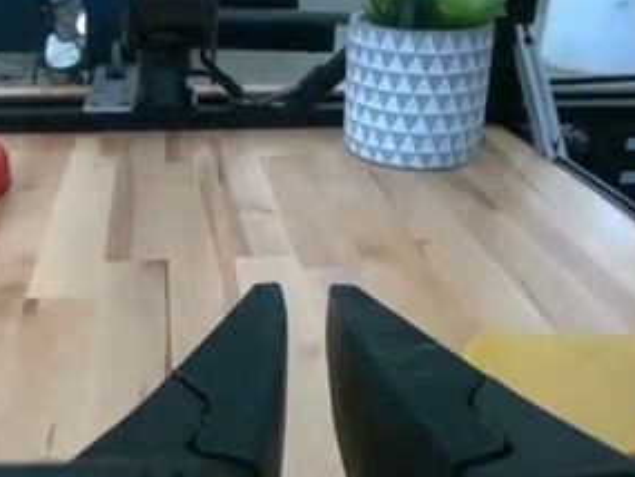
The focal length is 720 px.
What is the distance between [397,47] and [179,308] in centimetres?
26.5

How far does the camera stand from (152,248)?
0.387 meters

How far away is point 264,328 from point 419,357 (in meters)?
0.019

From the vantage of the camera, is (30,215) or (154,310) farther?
(30,215)

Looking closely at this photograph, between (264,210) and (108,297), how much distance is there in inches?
4.82

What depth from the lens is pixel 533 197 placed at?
47.8 cm

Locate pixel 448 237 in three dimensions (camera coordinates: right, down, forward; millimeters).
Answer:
(74, -1, 423)

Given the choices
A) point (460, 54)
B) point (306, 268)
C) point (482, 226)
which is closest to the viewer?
point (306, 268)

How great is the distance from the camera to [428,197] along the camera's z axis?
0.467 m

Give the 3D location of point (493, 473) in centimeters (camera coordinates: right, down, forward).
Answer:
(1.3, 1.8, 5.9)

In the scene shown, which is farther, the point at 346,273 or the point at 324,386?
the point at 346,273

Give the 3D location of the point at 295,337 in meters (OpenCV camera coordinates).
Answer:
(-0.011, 0.045, 0.336)

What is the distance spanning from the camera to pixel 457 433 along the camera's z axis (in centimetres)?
6.6

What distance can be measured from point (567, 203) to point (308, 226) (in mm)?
170

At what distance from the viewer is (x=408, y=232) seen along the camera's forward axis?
0.424 m

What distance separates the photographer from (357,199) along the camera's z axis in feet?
1.499

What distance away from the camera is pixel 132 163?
0.477m

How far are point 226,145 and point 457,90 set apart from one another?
169mm

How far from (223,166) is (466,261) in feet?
0.576

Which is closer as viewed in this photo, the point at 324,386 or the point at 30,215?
the point at 324,386

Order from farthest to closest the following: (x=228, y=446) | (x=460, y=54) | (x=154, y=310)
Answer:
(x=460, y=54)
(x=154, y=310)
(x=228, y=446)

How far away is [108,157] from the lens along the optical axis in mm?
481

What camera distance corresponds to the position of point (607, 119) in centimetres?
72.7
